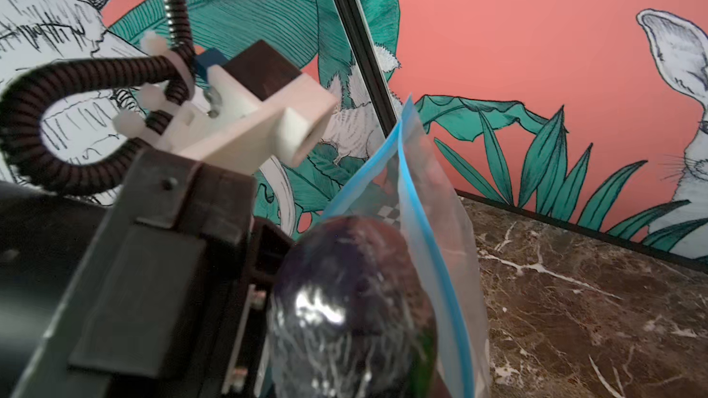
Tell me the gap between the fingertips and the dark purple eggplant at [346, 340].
Distance is 4.4 centimetres.
